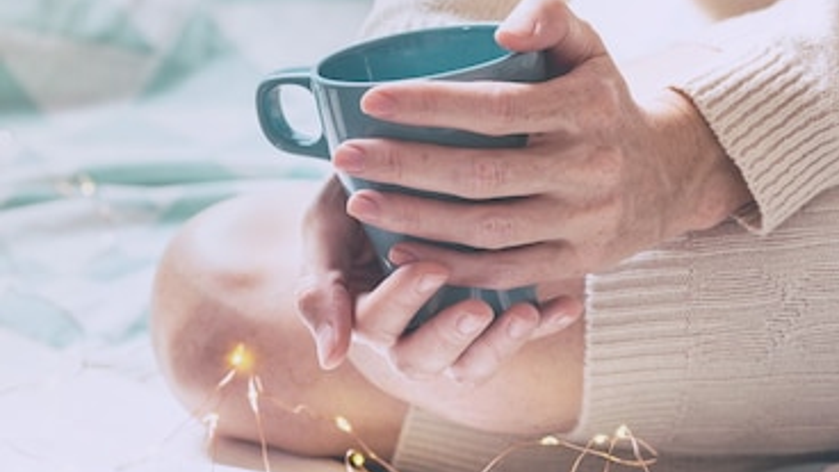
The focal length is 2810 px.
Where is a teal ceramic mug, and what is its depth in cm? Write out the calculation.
Location: (356, 124)
Opposite edges: (274, 71), (534, 293)
Size in pixels = √((534 - 274)² + (293 - 71)²) = 342 px
True size ≈ 14.0 cm
Distance from the camera = focal length · true size / size in pixels = 2810 · 14.0 / 342 = 115.0 cm
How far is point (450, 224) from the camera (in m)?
1.134
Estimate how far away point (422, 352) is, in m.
1.183
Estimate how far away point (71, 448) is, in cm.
144.9
